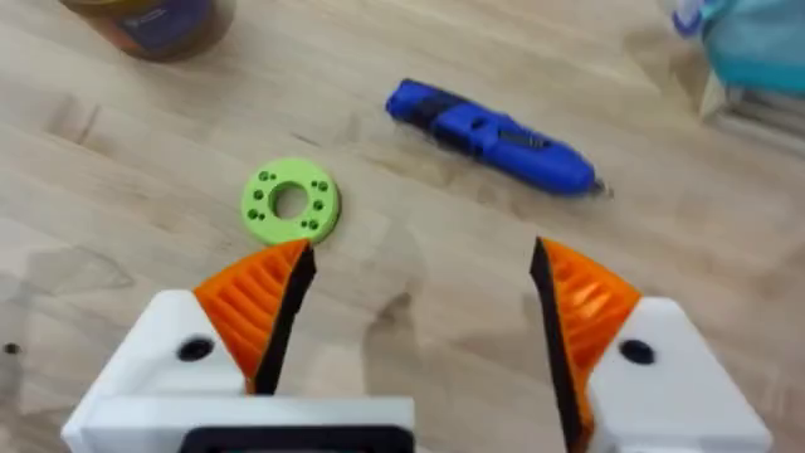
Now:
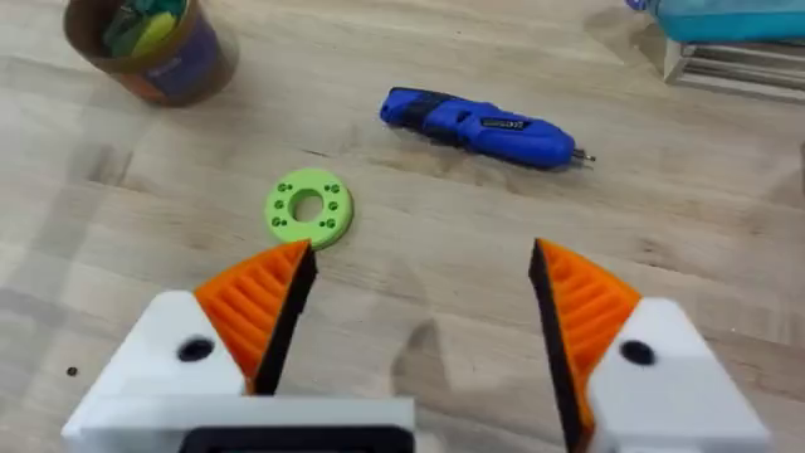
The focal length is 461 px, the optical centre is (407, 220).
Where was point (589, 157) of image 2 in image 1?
[607, 190]
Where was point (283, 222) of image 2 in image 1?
[261, 215]
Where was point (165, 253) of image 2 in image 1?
[125, 229]
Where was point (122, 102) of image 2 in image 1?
[95, 46]
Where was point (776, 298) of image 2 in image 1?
[776, 374]
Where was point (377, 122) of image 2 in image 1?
[381, 115]
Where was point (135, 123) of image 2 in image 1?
[107, 74]
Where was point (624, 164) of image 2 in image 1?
[641, 203]
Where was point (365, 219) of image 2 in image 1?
[351, 224]
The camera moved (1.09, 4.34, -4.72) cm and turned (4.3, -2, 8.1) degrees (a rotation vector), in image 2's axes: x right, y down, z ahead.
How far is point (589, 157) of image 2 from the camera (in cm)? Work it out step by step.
Same point in image 1: (607, 190)
Lens distortion: small
With the camera's turn undone = (607, 190) rotated by (-4.3, 2, -8.1) degrees = (622, 195)
Shift in y = 195 - 157 = 38 px
Pixels from centre = 195 - 220 = -25 px
Depth = (focal length * move down - pixels from centre * move ahead) / shift = (461 * 4.34 - (-25) * (-4.72)) / 38 = (2000.74 - 118) / 38 = 1882.74 / 38 = 49.5 cm
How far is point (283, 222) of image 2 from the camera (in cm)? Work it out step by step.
Same point in image 1: (261, 215)
Lens distortion: small
With the camera's turn undone = (261, 215) rotated by (-4.3, 2, -8.1) degrees = (281, 269)
Shift in y = 269 - 222 = 47 px
Pixels from centre = 269 - 220 = 49 px
Depth = (focal length * move down - pixels from centre * move ahead) / shift = (461 * 4.34 - 49 * (-4.72)) / 47 = (2000.74 - (-231.28)) / 47 = 2232.02 / 47 = 47.5 cm
